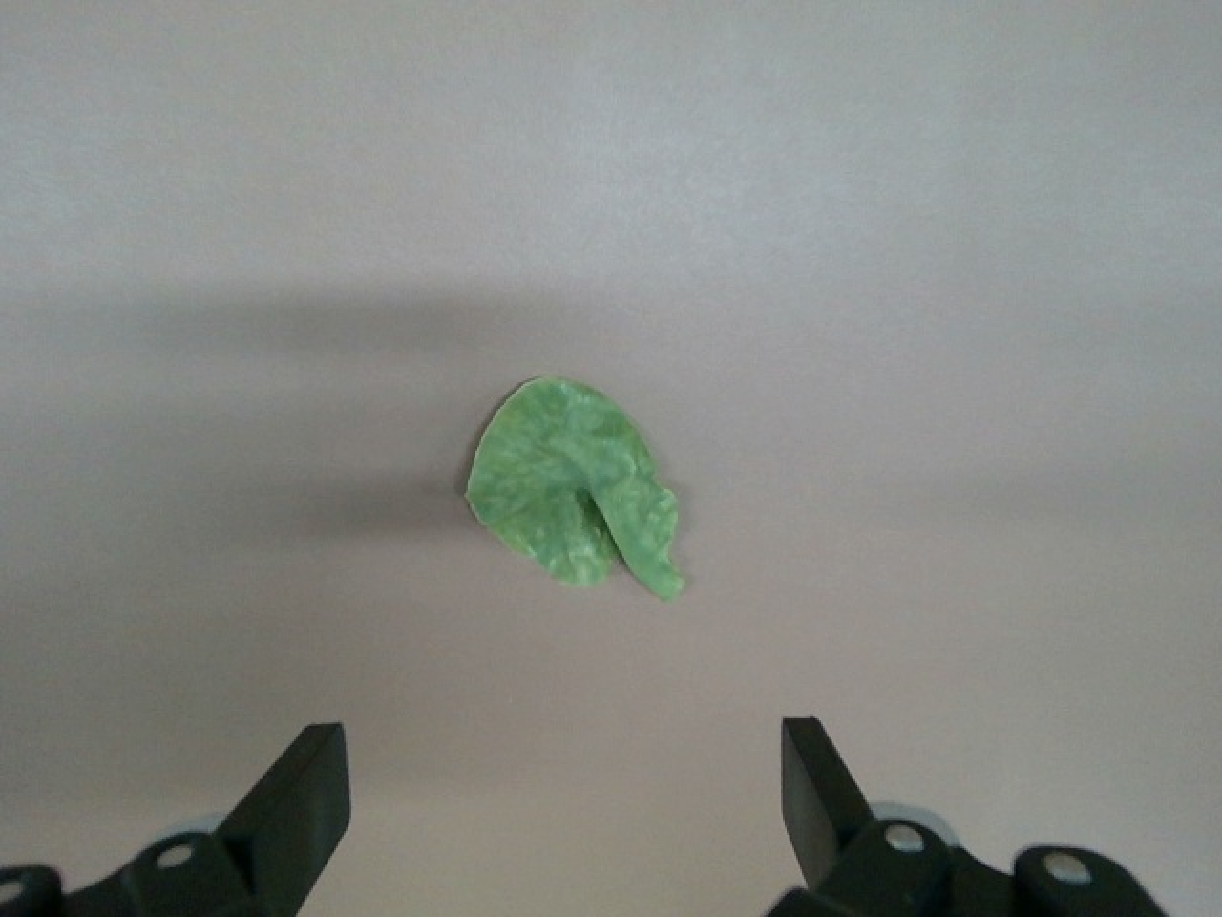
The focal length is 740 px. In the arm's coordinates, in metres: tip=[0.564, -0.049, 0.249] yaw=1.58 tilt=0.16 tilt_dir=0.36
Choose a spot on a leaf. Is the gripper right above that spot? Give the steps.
Leaf: at (562, 486)
Spot straight below the gripper: (565, 455)
Gap right in the image ≈ -0.002 m
Gap up in the image ≈ -0.018 m
Image right, in the arm's axes = (cos(yaw), sin(yaw)) = (cos(1.58), sin(1.58)) = (-0.009, 1.000)
Image up, in the arm's axes = (-sin(yaw), cos(yaw)) = (-1.000, -0.009)
Move = gap right × image right + gap up × image up = -0.002 × (-0.009, 1.000) + (-0.018) × (-1.000, -0.009) = (0.018, -0.002) m
Target = tip + move = (0.564, -0.049) + (0.018, -0.002) = (0.582, -0.051) m
Distance to move = √(0.018² + (-0.002)²) = 0.018 m
Lined up (within 0.02 m)? 0.018 < 0.02, so yes
